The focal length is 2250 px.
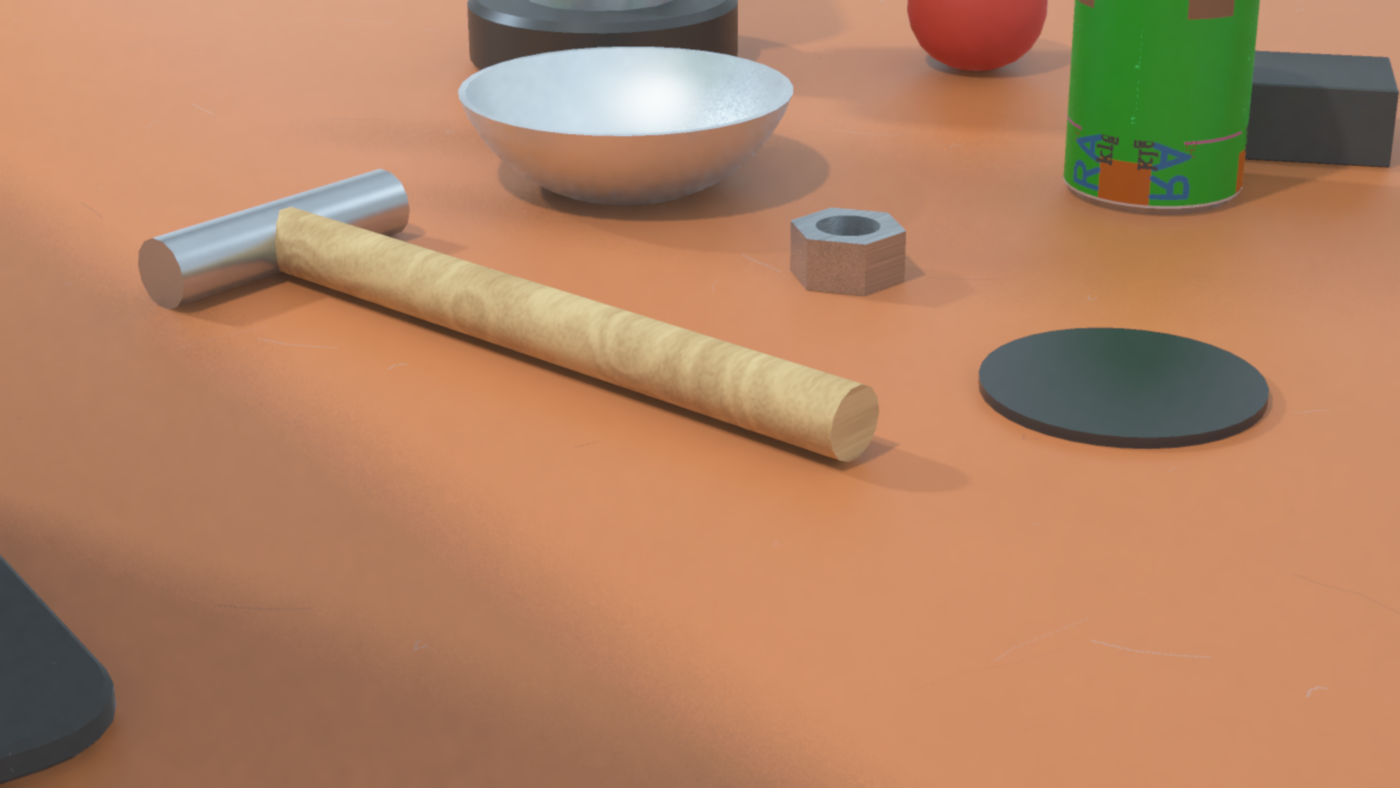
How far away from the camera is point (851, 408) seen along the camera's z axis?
0.689 metres

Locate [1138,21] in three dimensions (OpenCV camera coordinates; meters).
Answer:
(0.173, -0.147, 0.889)

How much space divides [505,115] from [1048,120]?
0.845ft

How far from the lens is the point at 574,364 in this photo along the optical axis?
75.2cm

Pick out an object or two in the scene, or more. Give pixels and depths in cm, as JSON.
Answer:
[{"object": "coaster", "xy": [1123, 388], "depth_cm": 74.2}, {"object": "bowl", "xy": [626, 107], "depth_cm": 100.4}]

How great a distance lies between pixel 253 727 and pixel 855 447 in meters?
0.222

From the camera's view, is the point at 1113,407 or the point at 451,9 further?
the point at 451,9

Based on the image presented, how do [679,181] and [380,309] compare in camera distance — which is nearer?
[380,309]

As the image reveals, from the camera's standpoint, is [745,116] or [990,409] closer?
[990,409]

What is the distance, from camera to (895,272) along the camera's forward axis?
0.842 m

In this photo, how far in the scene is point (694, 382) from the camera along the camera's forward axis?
716 millimetres

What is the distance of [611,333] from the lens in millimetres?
739

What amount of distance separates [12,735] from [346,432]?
0.674ft

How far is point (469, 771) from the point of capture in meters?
0.536

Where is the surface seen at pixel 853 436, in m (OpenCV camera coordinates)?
(0.047, 0.013, 0.694)

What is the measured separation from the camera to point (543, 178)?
91.5cm

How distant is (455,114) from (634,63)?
10.1 cm

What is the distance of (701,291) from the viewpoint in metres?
0.838
